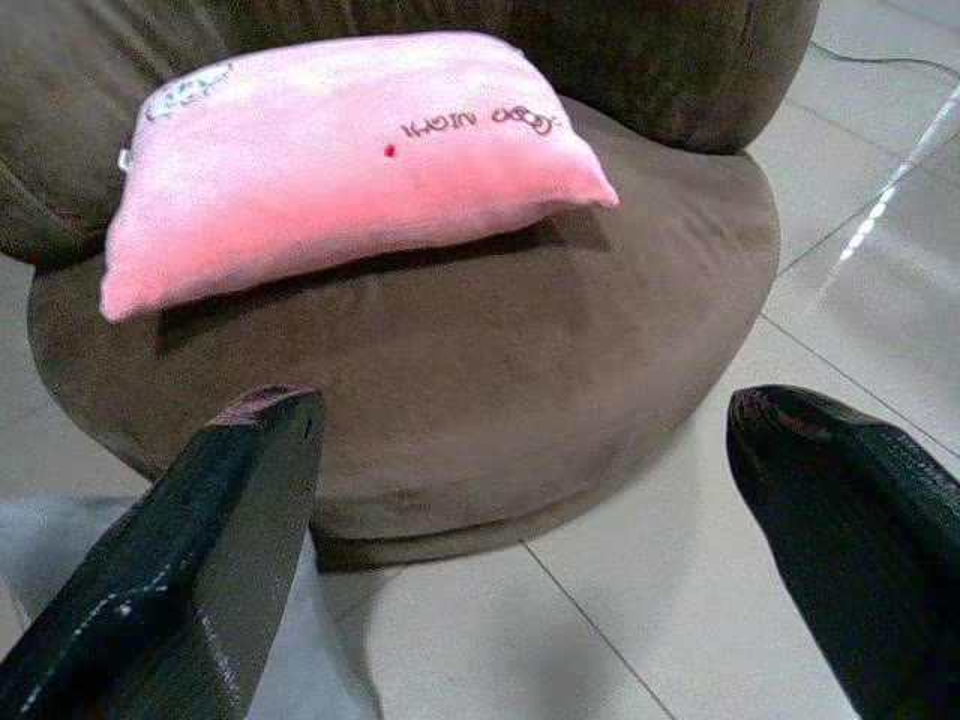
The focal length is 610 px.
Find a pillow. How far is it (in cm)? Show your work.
Position in the image: (338, 158)
Endpoints: (120, 202), (560, 102)
Size in pixels = √((560 − 120)² + (202 − 102)²) = 451 px
Real size ≈ 35.3 cm
Distance from the camera = focal length × real size ÷ size in pixels = 610 × 35.3 ÷ 451 = 47.7 cm
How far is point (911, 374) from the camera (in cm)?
89.7
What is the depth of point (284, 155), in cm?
45.5
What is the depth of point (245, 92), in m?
0.500
